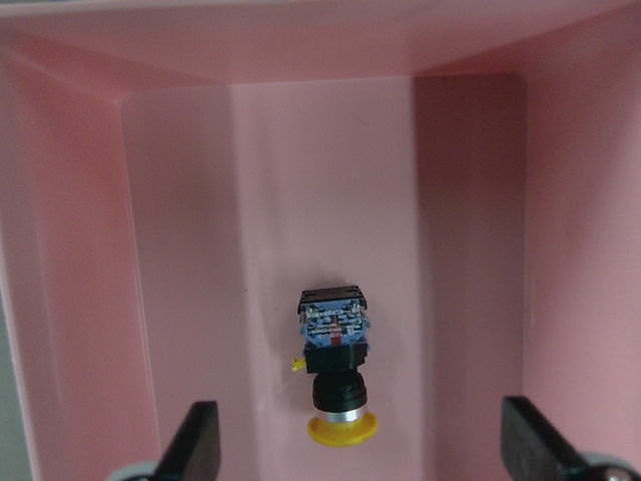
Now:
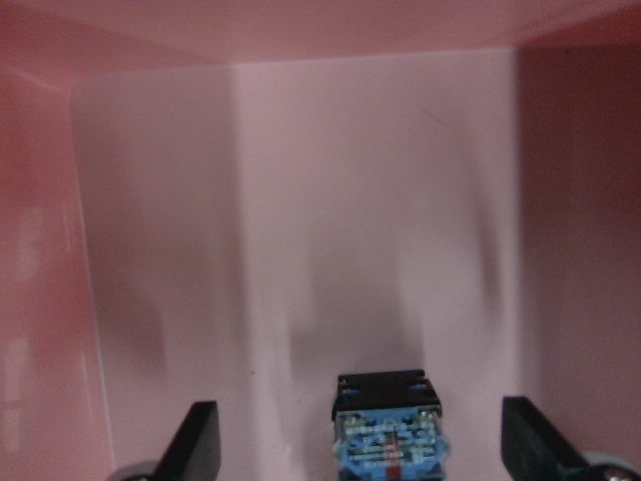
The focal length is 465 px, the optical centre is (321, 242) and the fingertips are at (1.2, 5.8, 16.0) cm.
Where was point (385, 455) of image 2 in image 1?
[330, 330]
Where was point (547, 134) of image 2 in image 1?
[432, 133]
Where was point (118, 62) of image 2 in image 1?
[157, 84]
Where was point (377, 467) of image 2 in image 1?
[325, 337]
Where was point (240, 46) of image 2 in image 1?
[237, 74]
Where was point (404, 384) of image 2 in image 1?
[343, 290]
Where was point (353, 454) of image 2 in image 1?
[310, 330]
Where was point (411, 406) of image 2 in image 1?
[346, 299]
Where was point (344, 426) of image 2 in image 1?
[305, 314]
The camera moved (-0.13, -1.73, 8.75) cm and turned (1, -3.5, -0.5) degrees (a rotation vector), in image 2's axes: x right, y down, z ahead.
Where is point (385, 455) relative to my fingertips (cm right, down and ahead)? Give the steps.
In image 1: (330, 330)
Lens distortion: small
Corrected for the turn = (330, 330) rotated by (-1, 3.5, 0.5) degrees = (358, 339)
Shift in y = 339 - 455 = -116 px
Pixels from centre = 339 - 242 = 97 px
Depth = (focal length * move down - pixels from centre * move ahead) / shift = (465 * (-1.73) - 97 * 8.75) / (-116) = (-804.45 - 848.75) / (-116) = -1653.2 / (-116) = 14.3 cm
Right of the camera = (x - centre x) * depth / focal length = (385 - 321) * 14.3 / 465 = 2.0 cm
Down from the camera = (y - centre y) * depth / focal length = (455 - 242) * 14.3 / 465 = 6.6 cm
Offset = (right, down, depth) - fingertips = (2.0, 6.6, 14.3) - (1.2, 5.8, 16.0) = (0.8, 0.8, -1.7) cm
Between the fingers? yes
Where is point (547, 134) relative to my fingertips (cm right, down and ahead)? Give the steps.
In image 1: (432, 133)
Lens distortion: small
Corrected for the turn = (432, 133) rotated by (-1, 3.5, 0.5) degrees = (463, 141)
Shift in x = 463 - 547 = -84 px
Pixels from centre = 463 - 321 = 142 px
Depth = (focal length * move right - pixels from centre * move ahead) / shift = (465 * (-0.13) - 142 * 8.75) / (-84) = (-60.45 - 1242.5) / (-84) = -1302.95 / (-84) = 15.5 cm
Right of the camera = (x - centre x) * depth / focal length = (547 - 321) * 15.5 / 465 = 7.5 cm
Down from the camera = (y - centre y) * depth / focal length = (134 - 242) * 15.5 / 465 = -3.6 cm
Offset = (right, down, depth) - fingertips = (7.5, -3.6, 15.5) - (1.2, 5.8, 16.0) = (6.3, -9.4, -0.5) cm
Between the fingers? no
